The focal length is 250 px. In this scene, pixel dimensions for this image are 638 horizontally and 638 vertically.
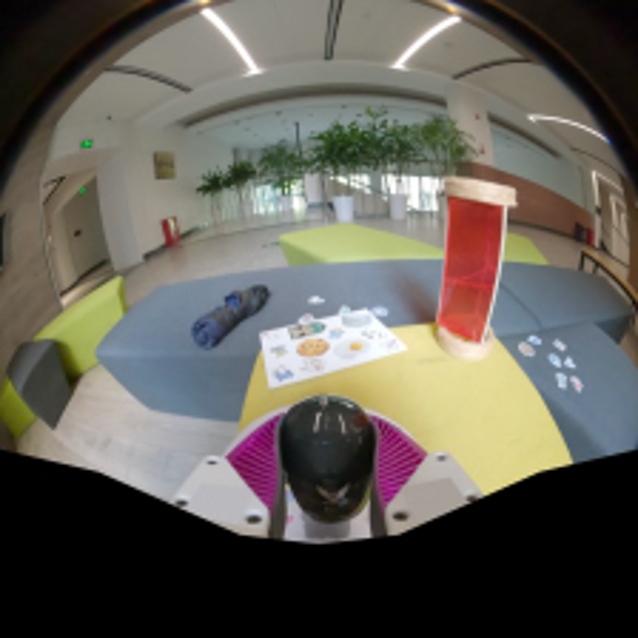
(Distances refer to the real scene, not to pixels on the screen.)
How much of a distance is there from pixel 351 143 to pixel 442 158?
170.4cm

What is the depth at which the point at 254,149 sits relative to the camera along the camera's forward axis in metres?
5.56

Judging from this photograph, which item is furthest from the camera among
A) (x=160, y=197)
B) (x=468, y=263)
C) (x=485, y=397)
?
(x=160, y=197)

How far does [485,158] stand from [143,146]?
669.1 cm

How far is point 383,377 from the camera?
32.1 cm

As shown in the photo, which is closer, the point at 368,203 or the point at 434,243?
the point at 434,243

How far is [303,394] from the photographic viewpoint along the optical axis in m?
0.31

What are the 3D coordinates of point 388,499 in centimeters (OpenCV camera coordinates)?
(2.5, 6.5, 6.8)

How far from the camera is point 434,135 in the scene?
291.2 centimetres

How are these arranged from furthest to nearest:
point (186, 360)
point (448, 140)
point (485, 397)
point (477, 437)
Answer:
point (448, 140)
point (186, 360)
point (485, 397)
point (477, 437)

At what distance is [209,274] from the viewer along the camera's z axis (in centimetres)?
228.3

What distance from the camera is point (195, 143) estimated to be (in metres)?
4.61

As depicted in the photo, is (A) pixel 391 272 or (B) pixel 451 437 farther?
(A) pixel 391 272

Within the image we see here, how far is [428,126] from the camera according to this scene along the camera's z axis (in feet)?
9.37

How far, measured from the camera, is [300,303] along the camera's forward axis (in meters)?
0.62

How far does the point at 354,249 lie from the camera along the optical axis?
3.148 feet

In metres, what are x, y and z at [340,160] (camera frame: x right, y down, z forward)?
(0.308, -2.320, 3.137)

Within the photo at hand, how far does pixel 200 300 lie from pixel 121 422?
2.250ft

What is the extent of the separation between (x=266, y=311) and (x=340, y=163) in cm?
344.9

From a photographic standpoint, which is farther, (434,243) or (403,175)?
(403,175)

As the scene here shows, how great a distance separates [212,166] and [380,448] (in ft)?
24.76

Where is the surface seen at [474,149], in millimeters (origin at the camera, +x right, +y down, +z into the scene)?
(2796, -3052, 2988)

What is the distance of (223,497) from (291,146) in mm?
7107
